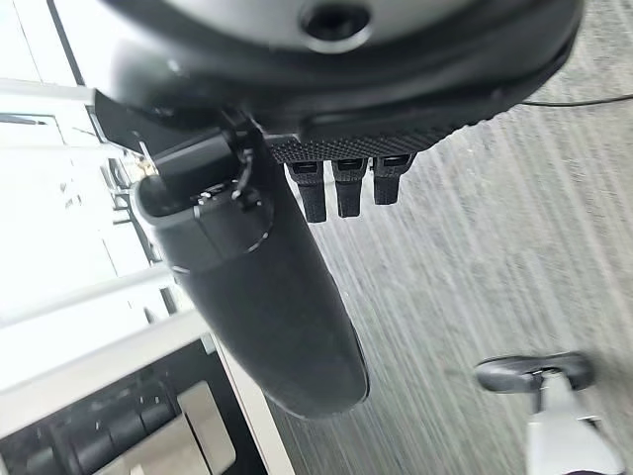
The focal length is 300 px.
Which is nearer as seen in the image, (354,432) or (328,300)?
(328,300)

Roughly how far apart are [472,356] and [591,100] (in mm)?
560

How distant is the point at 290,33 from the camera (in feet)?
0.137

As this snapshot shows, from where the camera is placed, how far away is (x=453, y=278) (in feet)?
2.289

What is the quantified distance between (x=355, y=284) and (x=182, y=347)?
0.678 m

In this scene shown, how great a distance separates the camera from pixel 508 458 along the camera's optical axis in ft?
2.319

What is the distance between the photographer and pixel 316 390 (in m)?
0.083

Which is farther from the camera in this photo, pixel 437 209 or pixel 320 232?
pixel 320 232

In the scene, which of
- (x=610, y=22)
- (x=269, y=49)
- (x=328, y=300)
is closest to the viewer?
(x=269, y=49)

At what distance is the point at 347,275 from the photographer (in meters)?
0.896

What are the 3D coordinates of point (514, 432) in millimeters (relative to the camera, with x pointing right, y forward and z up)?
(466, 685, -433)

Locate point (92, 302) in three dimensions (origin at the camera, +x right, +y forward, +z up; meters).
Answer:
(-0.689, 0.924, -0.172)

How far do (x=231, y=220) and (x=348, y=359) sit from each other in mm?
52

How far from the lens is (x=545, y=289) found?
584 millimetres

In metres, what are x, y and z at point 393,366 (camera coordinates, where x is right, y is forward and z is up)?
(0.229, 0.864, -0.349)

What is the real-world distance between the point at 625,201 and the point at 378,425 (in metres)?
0.850

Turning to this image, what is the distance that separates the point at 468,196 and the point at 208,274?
0.677m

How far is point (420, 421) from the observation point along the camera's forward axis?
2.771 ft

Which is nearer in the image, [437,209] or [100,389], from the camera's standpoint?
[437,209]

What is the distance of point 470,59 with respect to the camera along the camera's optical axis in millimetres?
47

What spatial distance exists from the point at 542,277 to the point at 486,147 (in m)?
0.279

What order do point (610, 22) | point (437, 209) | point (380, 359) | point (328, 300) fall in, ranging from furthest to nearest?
point (380, 359), point (437, 209), point (610, 22), point (328, 300)

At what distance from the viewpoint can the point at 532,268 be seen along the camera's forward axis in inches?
23.23
